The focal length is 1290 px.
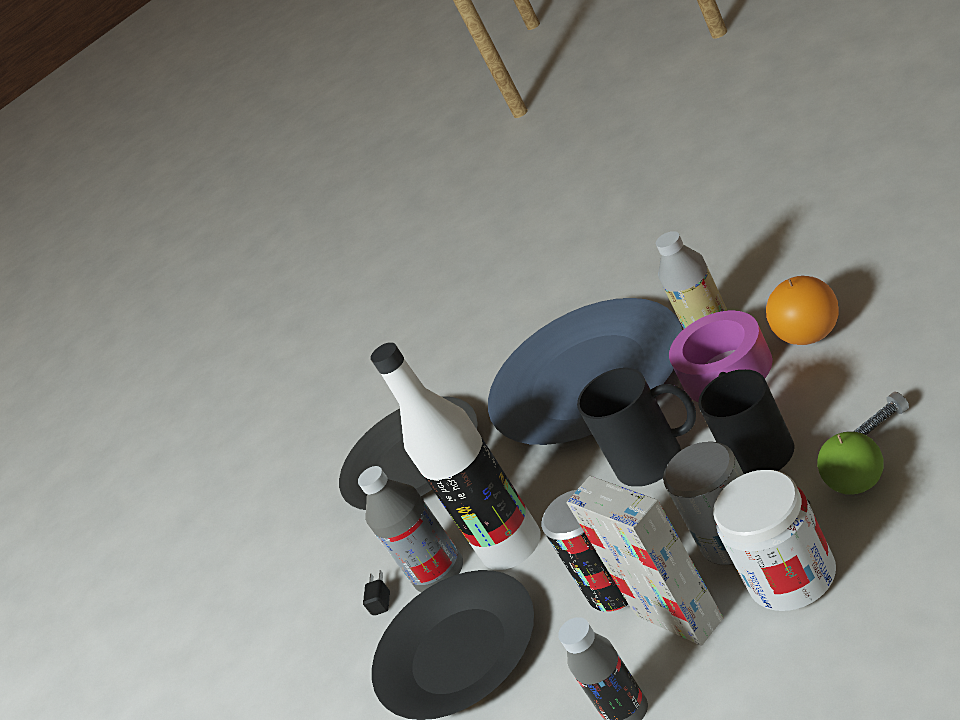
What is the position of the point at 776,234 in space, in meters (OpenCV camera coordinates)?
(0.389, -0.165, 1.695)

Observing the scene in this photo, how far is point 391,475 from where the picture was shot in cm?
167.9

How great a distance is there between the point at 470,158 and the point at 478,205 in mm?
186

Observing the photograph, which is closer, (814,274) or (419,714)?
(419,714)

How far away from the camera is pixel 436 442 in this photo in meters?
1.345

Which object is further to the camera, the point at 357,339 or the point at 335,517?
the point at 357,339

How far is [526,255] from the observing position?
6.417ft

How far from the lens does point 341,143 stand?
2.652 m

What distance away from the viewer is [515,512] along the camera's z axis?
56.00 inches

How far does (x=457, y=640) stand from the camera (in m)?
1.392

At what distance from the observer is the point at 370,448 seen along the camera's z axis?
68.19 inches

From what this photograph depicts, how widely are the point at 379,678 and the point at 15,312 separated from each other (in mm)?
1723

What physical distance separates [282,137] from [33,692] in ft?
4.871

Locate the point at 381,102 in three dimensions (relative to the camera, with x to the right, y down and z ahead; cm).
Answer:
(-20.8, -54.3, 272.3)

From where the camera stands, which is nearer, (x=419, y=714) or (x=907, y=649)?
(x=907, y=649)

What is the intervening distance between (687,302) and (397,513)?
0.439 metres

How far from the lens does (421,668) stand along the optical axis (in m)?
1.385
